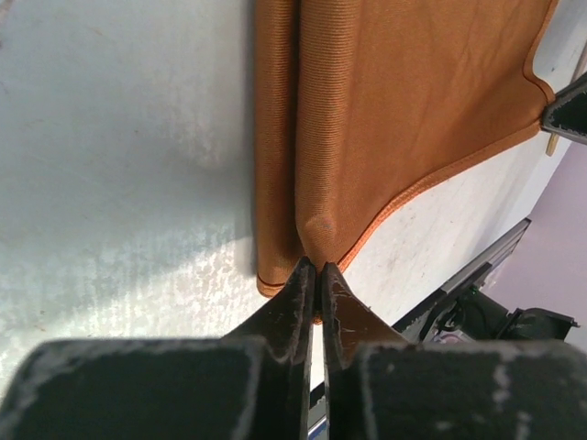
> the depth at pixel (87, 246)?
106 mm.
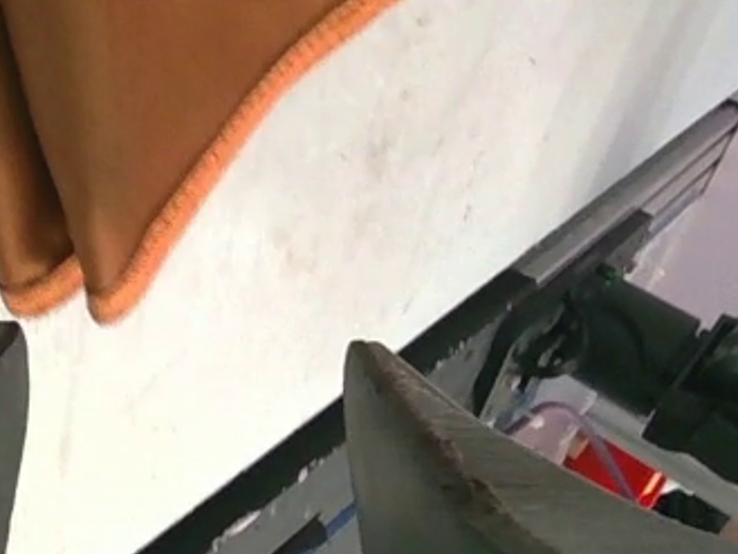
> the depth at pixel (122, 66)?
147 mm.
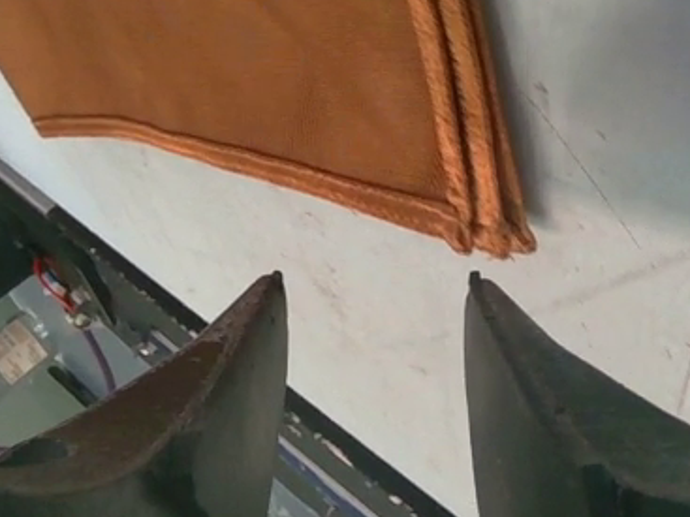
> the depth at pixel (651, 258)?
144 mm.
